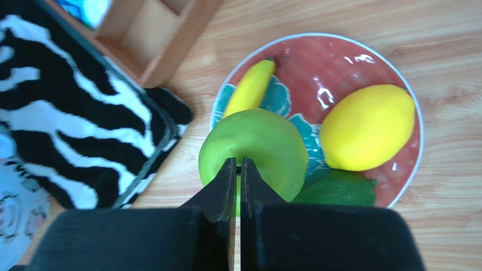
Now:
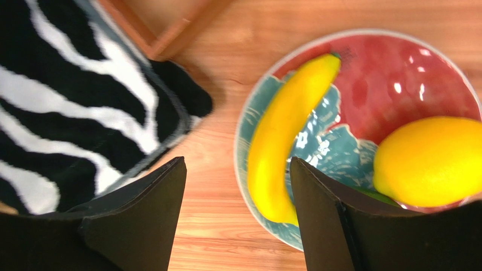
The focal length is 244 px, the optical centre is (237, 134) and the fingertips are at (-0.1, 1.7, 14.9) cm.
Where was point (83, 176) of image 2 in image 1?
[111, 182]
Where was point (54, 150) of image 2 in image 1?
[92, 164]
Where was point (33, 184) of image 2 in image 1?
[80, 191]
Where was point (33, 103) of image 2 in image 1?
[77, 131]
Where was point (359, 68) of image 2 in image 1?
[296, 65]
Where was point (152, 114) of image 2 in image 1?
[148, 126]
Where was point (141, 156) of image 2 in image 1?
[144, 159]
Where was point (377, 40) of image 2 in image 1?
[301, 41]
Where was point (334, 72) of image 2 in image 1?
[269, 71]
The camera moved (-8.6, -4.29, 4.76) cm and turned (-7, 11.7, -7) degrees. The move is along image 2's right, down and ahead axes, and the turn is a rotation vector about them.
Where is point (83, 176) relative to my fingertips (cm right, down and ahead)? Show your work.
Same point in image 1: (111, 182)
Lens distortion: small
Corrected for the turn = (111, 182) rotated by (7, -11.7, 7) degrees = (38, 135)
Disparity in x = 38 − 83 = -45 px
Pixels from centre = 38 − 237 = -199 px
Depth = (focal length × move right − pixels from centre × move ahead) ÷ disparity = (244 × (-8.6) − (-199) × 4.76) ÷ (-45) = (-2098.4 − (-947.24)) ÷ (-45) = -1151.16 ÷ (-45) = 25.6 cm
Right of the camera ≈ -16.4 cm
Down from the camera ≈ 4.5 cm
Offset = (right, down, depth) − fingertips = (-16.4, 4.5, 25.6) − (-0.1, 1.7, 14.9) = (-16.3, 2.8, 10.7) cm
Would the fingertips close on that exact spot? no
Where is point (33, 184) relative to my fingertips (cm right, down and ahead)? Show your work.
Same point in image 1: (80, 191)
Lens distortion: small
Corrected for the turn = (80, 191) rotated by (7, -11.7, 7) degrees = (-4, 142)
Disparity in y = 142 − 184 = -42 px
Pixels from centre = 142 − 134 = 8 px
Depth = (focal length × move down − pixels from centre × move ahead) ÷ disparity = (244 × (-4.29) − 8 × 4.76) ÷ (-42) = (-1046.76 − 38.08) ÷ (-42) = -1084.84 ÷ (-42) = 25.8 cm
Right of the camera ≈ -21.9 cm
Down from the camera ≈ 5.5 cm
Offset = (right, down, depth) − fingertips = (-21.9, 5.5, 25.8) − (-0.1, 1.7, 14.9) = (-21.8, 3.8, 10.9) cm
Would the fingertips close on that exact spot? no
